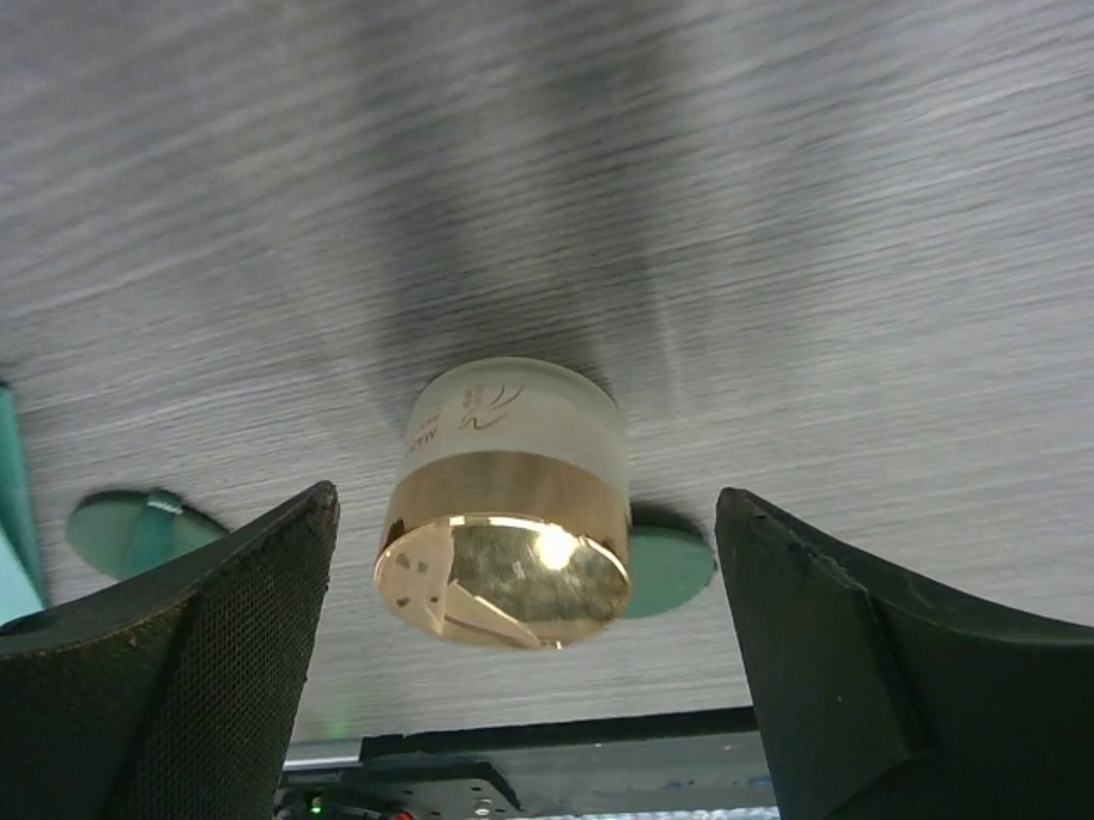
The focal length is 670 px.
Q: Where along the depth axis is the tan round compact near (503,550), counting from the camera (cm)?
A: 13.4 cm
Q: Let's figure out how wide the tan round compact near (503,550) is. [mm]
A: 51 mm
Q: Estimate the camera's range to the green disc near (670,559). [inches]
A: 7.8 in
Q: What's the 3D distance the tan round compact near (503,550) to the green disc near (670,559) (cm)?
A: 8.0 cm
